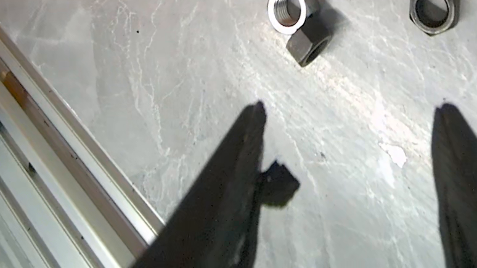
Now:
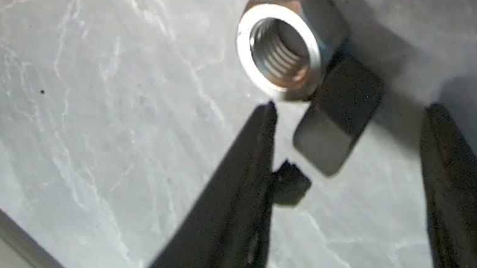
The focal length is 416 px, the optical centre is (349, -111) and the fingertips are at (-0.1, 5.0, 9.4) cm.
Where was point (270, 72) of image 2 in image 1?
[280, 19]
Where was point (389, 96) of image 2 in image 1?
[332, 44]
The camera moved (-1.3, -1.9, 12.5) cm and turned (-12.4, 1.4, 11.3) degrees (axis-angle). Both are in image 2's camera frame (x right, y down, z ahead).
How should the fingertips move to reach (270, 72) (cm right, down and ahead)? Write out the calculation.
Match in image 1: (280, 19)
Lens distortion: small
With the camera's turn undone = (280, 19) rotated by (12.4, -1.4, -11.3) degrees = (290, -63)
Shift in y = -63 - 72 = -135 px
Pixels from centre = -63 - (-111) = 48 px
Depth = (focal length * move down - pixels from centre * move ahead) / shift = (416 * (-1.9) - 48 * 12.5) / (-135) = (-790.4 - 600) / (-135) = -1390.4 / (-135) = 10.3 cm
Right of the camera: about -1.9 cm
Down from the camera: about 4.3 cm
From the fingertips = (right, down, depth) - fingertips = (-1.9, 4.3, 10.3) - (-0.1, 5.0, 9.4) = (-1.8, -0.7, 0.9) cm
Would the fingertips close on that exact spot? maybe
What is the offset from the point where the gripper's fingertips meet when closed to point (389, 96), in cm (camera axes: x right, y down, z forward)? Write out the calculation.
Match in image 1: (332, 44)
Lens distortion: small
With the camera's turn undone = (332, 44) rotated by (12.4, -1.4, -11.3) degrees = (344, -50)
Shift in y = -50 - 96 = -146 px
Pixels from centre = -50 - (-111) = 61 px
Depth = (focal length * move down - pixels from centre * move ahead) / shift = (416 * (-1.9) - 61 * 12.5) / (-146) = (-790.4 - 762.5) / (-146) = -1552.9 / (-146) = 10.6 cm
Right of the camera: about 1.0 cm
Down from the camera: about 5.0 cm
From the fingertips = (right, down, depth) - fingertips = (1.0, 5.0, 10.6) - (-0.1, 5.0, 9.4) = (1.1, 0.0, 1.2) cm
Would the fingertips close on that exact spot? maybe
